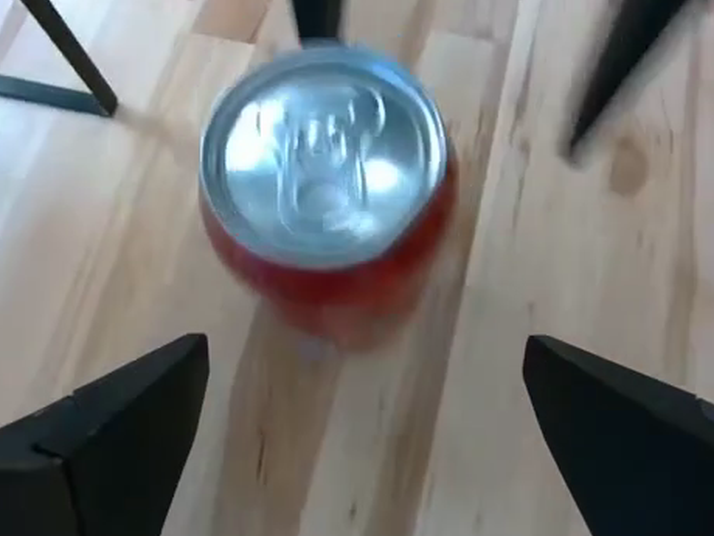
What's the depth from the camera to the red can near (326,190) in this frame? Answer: 10.9 centimeters, roughly.
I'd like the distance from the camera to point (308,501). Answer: Depth: 20.2 centimeters.
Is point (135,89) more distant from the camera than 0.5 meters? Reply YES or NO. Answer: NO
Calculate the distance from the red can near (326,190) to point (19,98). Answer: The distance is about 23.9 centimeters.
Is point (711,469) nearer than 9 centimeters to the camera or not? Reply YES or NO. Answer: YES
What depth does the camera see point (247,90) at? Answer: Depth: 11.7 centimeters.
